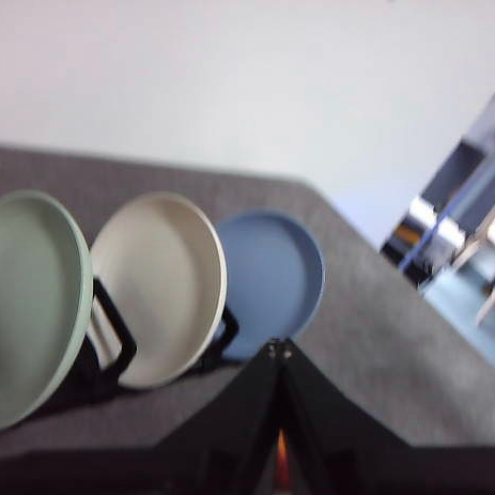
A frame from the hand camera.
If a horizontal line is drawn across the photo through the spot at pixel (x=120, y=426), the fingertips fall above it.
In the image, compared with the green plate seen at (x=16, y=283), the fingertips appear lower.
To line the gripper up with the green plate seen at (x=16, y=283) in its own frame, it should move 23.4cm left and 10.3cm down.
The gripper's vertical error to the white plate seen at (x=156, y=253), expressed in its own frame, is 11.0cm down.
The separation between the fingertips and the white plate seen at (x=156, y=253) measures 42.0cm.
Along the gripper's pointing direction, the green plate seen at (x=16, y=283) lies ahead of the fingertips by 28.3cm.
